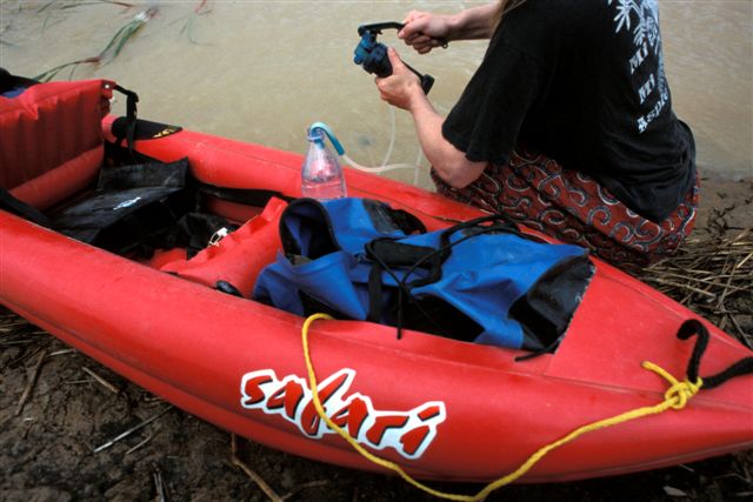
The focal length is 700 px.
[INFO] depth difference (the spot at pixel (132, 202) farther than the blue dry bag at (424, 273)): 0.45 metres
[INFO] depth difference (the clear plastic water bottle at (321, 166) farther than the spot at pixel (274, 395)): 0.41 metres
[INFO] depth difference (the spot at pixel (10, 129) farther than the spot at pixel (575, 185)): 0.25 metres
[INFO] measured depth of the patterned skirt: 1.45 metres
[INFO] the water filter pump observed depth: 1.50 metres
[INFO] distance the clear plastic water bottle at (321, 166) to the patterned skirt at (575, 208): 0.58 metres
